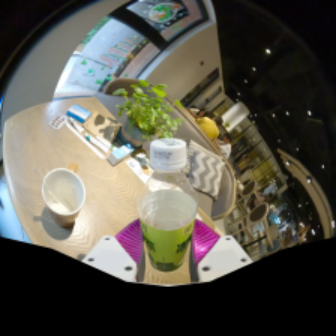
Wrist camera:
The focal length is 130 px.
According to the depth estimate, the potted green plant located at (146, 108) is 46 cm from the camera.
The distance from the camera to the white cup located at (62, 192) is 21 cm.
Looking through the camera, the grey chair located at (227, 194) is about 127 cm away.
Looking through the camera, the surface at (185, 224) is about 9 cm away.
